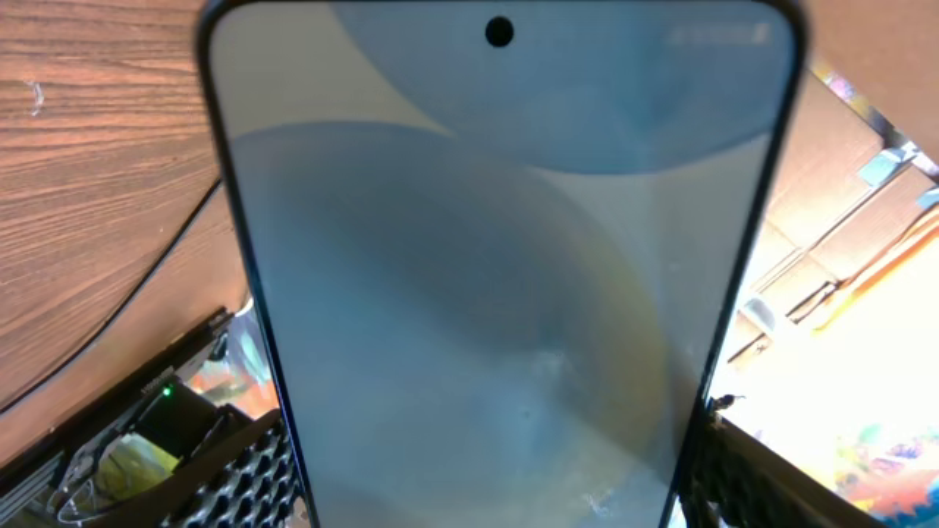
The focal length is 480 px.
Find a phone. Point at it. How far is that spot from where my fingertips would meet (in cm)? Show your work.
Where the fingertips would meet: pixel (465, 433), depth ≈ 9.5 cm
Phone: pixel (496, 156), depth ≈ 6.6 cm
Ahead = object depth - fingertip depth = 6.6 - 9.5 = -2.9 cm
Right of the fingertips ≈ 0.5 cm
Down from the fingertips ≈ -4.9 cm
Total distance = sqrt(ahead^2 + right^2 + down^2) = sqrt((-2.9)^2 + 0.5^2 + (-4.9)^2) = 5.7 cm
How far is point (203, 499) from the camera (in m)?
0.06
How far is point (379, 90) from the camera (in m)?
0.06
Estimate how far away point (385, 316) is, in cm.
7.8
